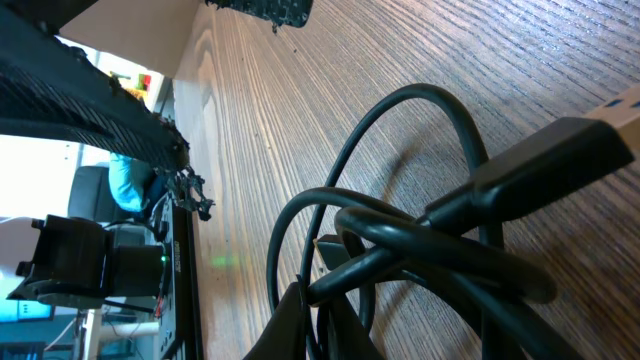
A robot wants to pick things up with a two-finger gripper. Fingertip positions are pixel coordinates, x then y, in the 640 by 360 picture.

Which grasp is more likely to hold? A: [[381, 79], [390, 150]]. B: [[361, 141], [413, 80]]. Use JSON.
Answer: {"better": "A", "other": "finger_hits_object"}

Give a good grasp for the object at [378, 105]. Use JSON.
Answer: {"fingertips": [[376, 93], [386, 140]]}

